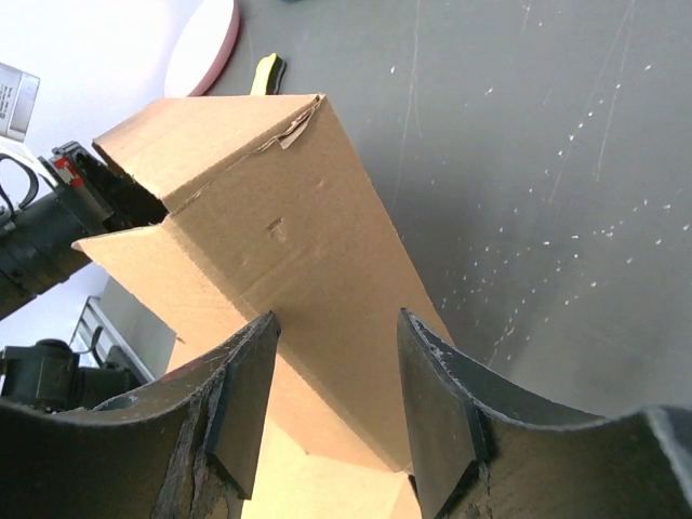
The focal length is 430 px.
Question: Say the depth of the surface at (197,367).
Answer: Depth: 3.7 in.

Question: Say the depth of the surface at (140,346).
Answer: Depth: 23.3 in.

Question: Say the depth of the surface at (544,135).
Answer: Depth: 10.6 in.

Question: Say the depth of the surface at (471,175).
Answer: Depth: 11.8 in.

